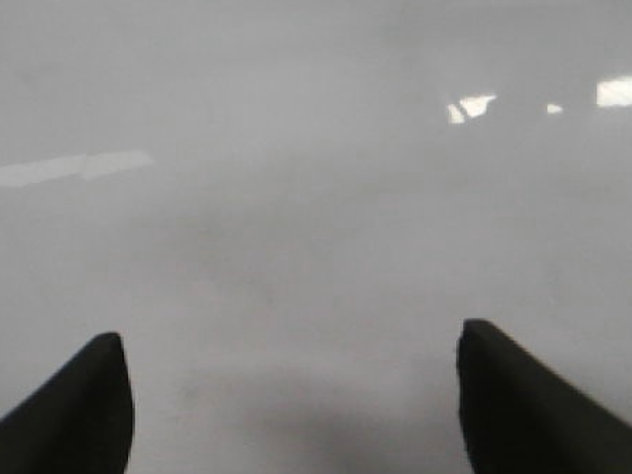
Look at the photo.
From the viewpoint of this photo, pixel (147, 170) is 198 mm away.
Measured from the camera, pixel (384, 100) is 172 mm away.
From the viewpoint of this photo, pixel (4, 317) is 229 mm away.
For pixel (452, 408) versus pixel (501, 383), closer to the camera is pixel (501, 383).
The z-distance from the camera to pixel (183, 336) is 210 mm.
